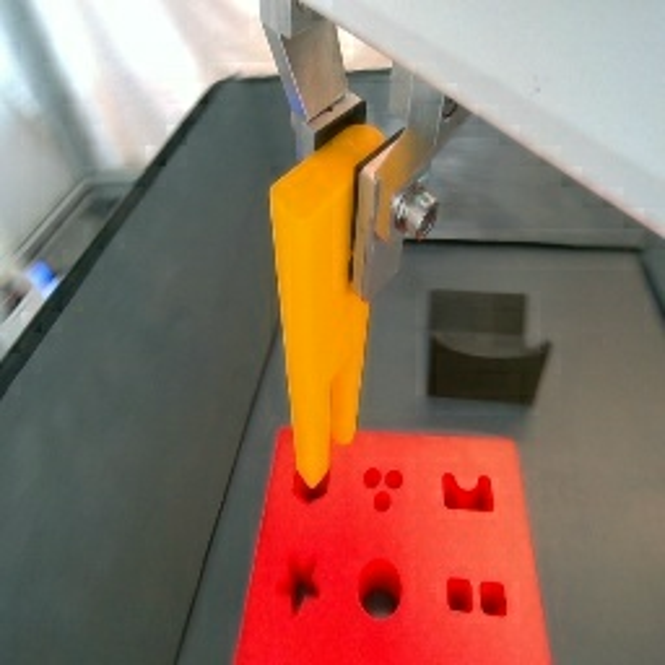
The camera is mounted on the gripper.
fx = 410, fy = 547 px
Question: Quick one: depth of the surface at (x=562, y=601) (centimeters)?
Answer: Its depth is about 34.8 cm.

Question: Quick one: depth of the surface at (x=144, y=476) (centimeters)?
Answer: Its depth is about 38.4 cm.

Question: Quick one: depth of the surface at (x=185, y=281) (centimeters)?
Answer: Its depth is about 48.4 cm.

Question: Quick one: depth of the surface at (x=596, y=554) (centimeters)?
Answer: Its depth is about 36.5 cm.

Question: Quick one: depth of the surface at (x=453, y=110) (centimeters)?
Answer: Its depth is about 10.4 cm.

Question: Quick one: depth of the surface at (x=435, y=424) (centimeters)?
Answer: Its depth is about 46.0 cm.

